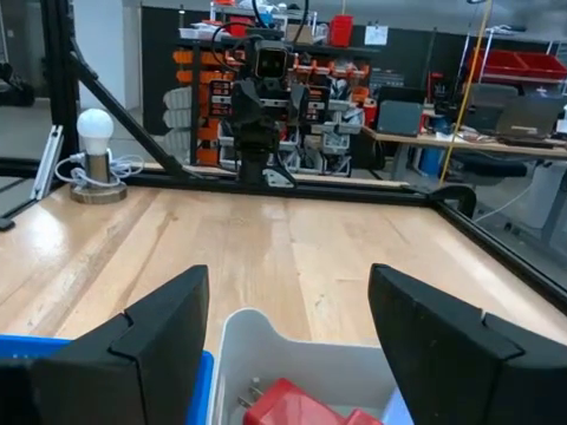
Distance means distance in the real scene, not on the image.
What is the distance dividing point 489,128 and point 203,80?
81.29 inches

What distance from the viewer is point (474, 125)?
2922 mm

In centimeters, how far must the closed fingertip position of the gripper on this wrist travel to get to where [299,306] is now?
31.7

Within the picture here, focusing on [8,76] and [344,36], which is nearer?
[8,76]

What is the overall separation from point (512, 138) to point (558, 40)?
3.149 m

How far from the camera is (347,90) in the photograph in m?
2.290

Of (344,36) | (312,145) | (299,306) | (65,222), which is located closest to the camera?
(299,306)

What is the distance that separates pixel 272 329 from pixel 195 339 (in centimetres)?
18.7

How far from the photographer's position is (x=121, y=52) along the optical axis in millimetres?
4798

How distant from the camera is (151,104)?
4564mm

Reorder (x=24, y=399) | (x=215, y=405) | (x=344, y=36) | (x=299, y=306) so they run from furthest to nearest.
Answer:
(x=344, y=36) → (x=299, y=306) → (x=215, y=405) → (x=24, y=399)

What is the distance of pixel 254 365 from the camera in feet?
0.895

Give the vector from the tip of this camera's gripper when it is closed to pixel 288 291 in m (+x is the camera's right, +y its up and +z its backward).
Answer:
(0.004, -0.071, -0.330)

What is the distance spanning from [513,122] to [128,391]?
3150 millimetres

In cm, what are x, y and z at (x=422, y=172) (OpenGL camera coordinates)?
(150.1, 43.1, -429.9)

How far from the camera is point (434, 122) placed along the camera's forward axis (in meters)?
2.869

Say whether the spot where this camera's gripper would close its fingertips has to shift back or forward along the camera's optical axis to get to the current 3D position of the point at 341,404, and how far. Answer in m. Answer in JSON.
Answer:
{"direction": "forward", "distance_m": 0.181}

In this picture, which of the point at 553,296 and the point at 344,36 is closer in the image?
the point at 553,296

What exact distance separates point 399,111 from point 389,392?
87.30 inches

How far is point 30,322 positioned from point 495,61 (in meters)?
5.461

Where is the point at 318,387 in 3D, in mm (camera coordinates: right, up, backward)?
(25, -130, -284)

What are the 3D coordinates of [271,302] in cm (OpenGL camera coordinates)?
(-1.4, -9.8, -41.3)

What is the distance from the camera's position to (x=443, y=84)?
15.390 ft

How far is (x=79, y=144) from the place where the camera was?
2.298 feet

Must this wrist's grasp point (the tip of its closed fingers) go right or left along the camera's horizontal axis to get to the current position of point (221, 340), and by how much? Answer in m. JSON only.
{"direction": "left", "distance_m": 0.039}

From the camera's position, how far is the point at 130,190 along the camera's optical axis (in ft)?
2.294

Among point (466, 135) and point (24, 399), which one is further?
point (466, 135)
